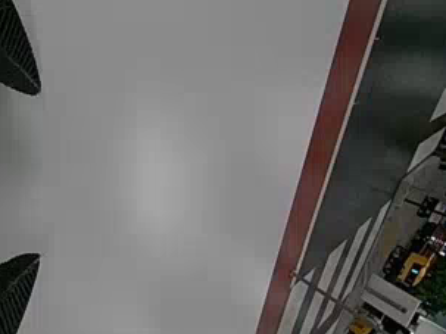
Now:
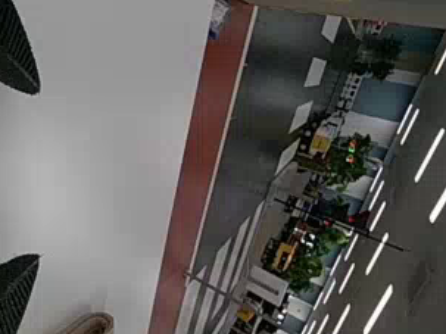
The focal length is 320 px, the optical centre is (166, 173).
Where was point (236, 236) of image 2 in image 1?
[353, 239]
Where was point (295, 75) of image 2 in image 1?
[444, 48]
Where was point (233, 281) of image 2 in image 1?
[346, 289]
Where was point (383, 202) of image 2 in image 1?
out of view
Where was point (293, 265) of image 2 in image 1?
[428, 281]
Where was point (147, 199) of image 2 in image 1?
[270, 179]
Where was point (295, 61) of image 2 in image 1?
out of view
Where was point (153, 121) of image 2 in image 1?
[284, 83]
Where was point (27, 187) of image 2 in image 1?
[141, 151]
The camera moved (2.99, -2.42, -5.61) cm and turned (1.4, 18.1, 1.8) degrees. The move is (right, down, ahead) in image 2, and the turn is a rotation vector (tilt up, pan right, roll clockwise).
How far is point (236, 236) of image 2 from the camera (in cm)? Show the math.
Same point in image 1: (353, 239)
Lens distortion: small
Corrected for the turn = (353, 239) rotated by (-1.4, -18.1, -1.8) degrees = (238, 235)
Disparity in x = 238 − 236 = 2 px, too small to triangulate
Depth ≈ 547.4 cm
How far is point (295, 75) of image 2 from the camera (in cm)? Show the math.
Same point in image 1: (444, 48)
Lens distortion: small
Corrected for the turn = (444, 48) rotated by (-1.4, -18.1, -1.8) degrees = (297, 73)
Disparity in x = 297 − 295 = 2 px, too small to triangulate
Depth ≈ 516.4 cm
